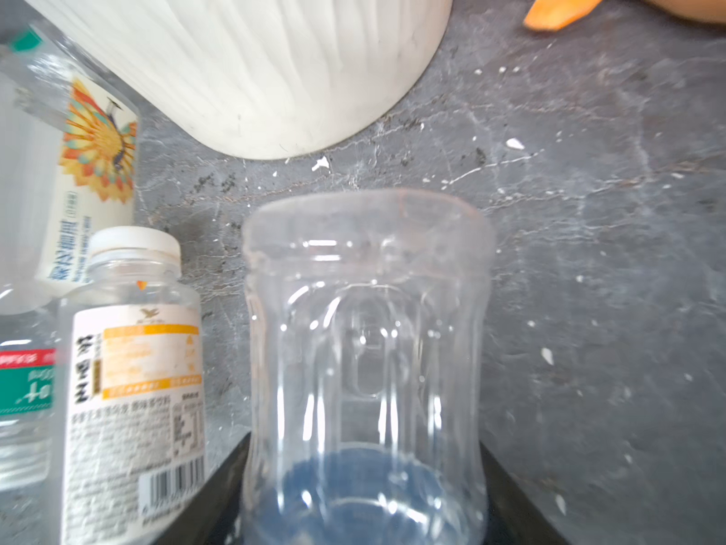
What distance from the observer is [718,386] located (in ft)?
0.42

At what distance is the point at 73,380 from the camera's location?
0.12 meters

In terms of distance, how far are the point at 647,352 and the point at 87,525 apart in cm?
23.2

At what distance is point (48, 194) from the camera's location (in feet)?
0.50

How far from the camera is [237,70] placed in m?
0.13

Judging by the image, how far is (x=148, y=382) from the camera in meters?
0.13

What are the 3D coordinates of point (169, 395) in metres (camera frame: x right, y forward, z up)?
(-0.084, 0.132, -0.050)

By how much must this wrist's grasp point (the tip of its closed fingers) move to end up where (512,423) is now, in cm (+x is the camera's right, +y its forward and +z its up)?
(6.9, 4.4, -1.4)

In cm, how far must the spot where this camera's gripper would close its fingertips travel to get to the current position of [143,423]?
9.2

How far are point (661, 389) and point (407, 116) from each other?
177 millimetres

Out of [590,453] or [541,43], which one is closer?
[590,453]

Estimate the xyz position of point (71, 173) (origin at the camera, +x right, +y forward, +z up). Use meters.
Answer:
(-0.154, 0.161, 0.049)

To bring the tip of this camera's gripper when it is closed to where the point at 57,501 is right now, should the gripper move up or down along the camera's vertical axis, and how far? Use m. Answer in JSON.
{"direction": "down", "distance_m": 0.029}

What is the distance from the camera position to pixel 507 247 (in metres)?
0.16

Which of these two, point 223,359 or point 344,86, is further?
point 223,359

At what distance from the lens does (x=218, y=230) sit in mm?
194

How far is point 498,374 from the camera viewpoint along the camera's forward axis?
144 millimetres

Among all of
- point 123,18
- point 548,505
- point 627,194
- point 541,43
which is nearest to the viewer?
point 123,18

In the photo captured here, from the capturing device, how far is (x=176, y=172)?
0.695ft

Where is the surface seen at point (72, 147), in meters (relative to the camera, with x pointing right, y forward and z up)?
(-0.155, 0.163, 0.062)

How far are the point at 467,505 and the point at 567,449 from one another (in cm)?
8.6

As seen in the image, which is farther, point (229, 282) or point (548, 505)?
point (229, 282)

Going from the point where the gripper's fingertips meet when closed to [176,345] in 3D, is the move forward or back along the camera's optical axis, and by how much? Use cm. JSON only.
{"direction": "forward", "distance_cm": 4.6}

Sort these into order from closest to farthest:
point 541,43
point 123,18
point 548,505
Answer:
point 123,18
point 548,505
point 541,43

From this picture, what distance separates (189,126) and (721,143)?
10.87 inches

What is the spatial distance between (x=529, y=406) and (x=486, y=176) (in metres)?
0.11
